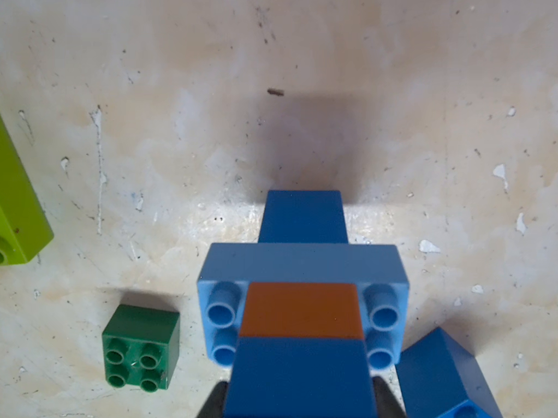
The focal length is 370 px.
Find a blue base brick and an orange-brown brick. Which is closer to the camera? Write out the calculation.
Blue base brick: pixel (449, 401), depth ≈ 16.2 cm
Orange-brown brick: pixel (285, 308), depth ≈ 10.0 cm
Compare the depths: 10.0 < 16.2
Answer: orange-brown brick
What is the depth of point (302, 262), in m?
0.116
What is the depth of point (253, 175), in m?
0.159
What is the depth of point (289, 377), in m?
0.083
